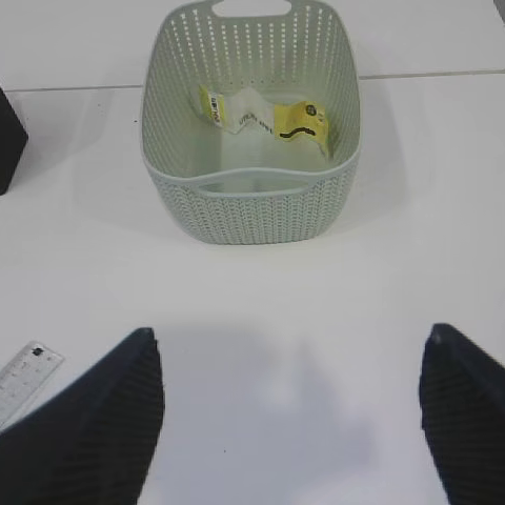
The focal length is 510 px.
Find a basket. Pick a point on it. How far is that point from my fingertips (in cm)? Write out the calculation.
Where the fingertips would meet: at (288, 341), depth: about 12.1 cm
Basket: at (250, 210), depth: about 35.5 cm
Forward = object depth - fingertip depth = 35.5 - 12.1 = 23.4 cm
Right of the fingertips: about -2.8 cm
Down from the fingertips: about -4.0 cm
Total distance = sqrt(forward^2 + right^2 + down^2) = sqrt(23.4^2 + (-2.8)^2 + (-4.0)^2) = 23.9 cm
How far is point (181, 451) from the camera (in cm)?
31.9
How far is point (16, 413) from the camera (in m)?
0.333
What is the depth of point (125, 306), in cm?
37.9
